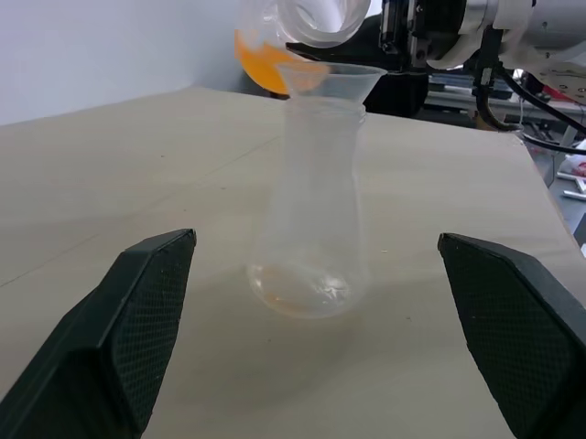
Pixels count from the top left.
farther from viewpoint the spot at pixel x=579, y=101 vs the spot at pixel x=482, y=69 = The spot at pixel x=579, y=101
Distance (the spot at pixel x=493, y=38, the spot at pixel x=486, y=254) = 22 centimeters
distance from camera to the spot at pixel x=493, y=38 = 23 centimeters
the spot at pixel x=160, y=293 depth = 8 centimeters
